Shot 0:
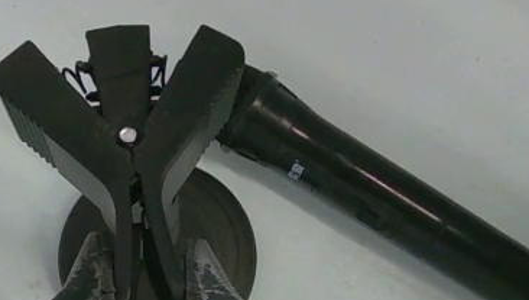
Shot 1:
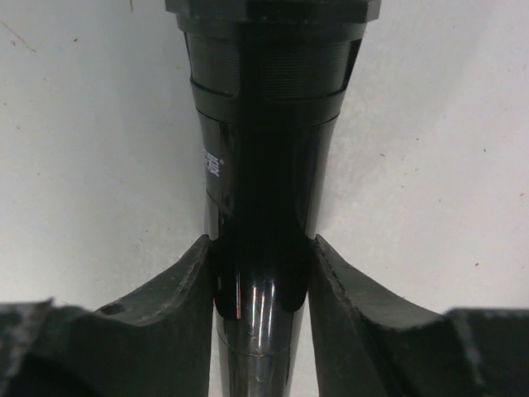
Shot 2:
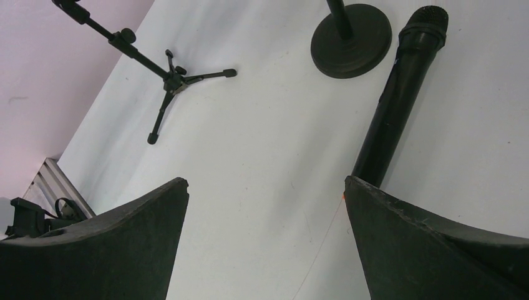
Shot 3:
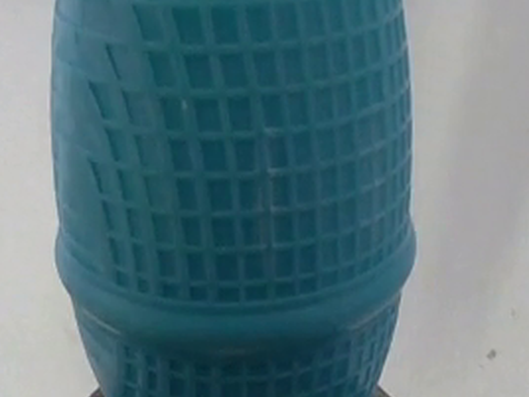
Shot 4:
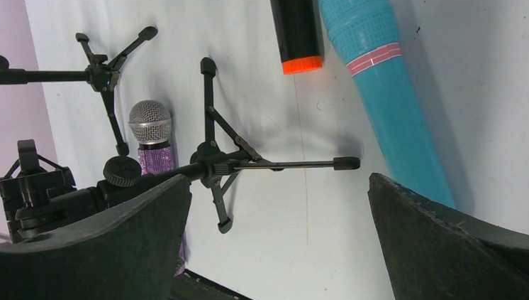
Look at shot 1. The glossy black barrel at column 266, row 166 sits 0.093 meters from the camera.
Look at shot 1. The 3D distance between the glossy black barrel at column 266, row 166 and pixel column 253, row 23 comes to 0.034 meters.
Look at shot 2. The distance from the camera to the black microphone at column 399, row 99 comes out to 0.294 meters.
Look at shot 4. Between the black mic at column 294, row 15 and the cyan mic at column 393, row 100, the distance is 0.100 meters.
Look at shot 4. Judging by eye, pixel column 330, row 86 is 0.252 meters from the camera.
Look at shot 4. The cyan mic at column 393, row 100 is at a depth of 0.192 meters.
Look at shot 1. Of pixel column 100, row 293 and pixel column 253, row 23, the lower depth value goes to pixel column 253, row 23.
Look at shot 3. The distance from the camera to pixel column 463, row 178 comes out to 0.343 meters.
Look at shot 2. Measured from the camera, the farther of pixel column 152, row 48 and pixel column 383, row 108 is pixel column 152, row 48.
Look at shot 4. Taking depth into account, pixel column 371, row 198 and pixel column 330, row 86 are 0.131 meters apart.
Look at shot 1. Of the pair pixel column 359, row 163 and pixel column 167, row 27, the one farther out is pixel column 359, row 163.
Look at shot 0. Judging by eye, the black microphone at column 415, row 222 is 0.335 meters from the camera.
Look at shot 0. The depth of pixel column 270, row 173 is 0.368 meters.
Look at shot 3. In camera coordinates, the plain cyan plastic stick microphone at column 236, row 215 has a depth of 0.087 meters.
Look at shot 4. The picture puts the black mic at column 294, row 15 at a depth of 0.229 meters.
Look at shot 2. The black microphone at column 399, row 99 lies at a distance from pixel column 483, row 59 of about 0.106 meters.
